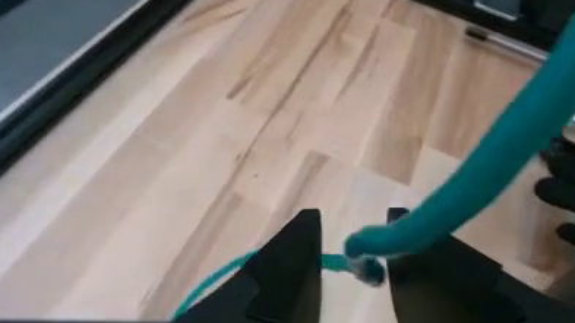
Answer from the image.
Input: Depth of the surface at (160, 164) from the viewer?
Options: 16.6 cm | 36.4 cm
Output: 36.4 cm
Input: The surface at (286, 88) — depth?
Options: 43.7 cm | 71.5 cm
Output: 43.7 cm
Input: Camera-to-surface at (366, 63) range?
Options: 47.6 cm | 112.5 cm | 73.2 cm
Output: 47.6 cm
